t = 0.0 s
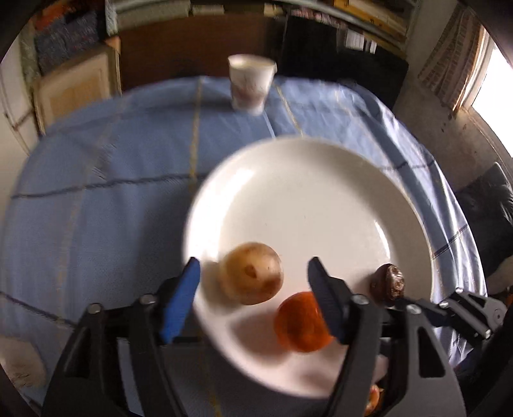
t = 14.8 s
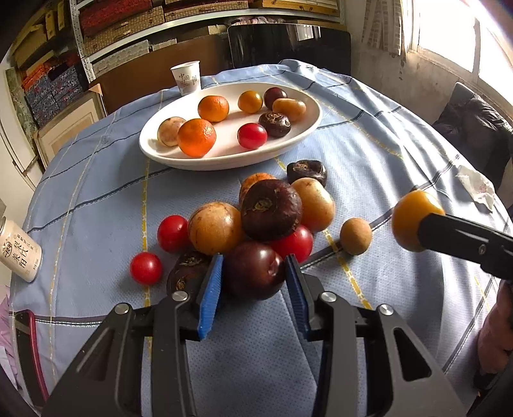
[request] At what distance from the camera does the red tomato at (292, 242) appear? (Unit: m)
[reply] About 0.127 meters
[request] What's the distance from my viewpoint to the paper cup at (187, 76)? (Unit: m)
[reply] About 0.367 meters
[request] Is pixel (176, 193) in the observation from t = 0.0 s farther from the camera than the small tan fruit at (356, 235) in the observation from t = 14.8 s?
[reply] Yes
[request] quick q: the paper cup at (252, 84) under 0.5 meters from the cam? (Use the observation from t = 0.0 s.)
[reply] Yes
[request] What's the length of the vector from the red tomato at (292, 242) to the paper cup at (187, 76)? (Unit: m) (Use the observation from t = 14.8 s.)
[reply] About 0.452 meters
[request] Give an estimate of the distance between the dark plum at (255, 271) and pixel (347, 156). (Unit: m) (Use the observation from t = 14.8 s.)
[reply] About 0.195 meters
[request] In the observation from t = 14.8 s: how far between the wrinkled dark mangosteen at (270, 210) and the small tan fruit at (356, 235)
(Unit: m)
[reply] About 0.068 meters
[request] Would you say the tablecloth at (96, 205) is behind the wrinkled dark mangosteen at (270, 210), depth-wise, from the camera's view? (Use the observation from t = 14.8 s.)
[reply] Yes
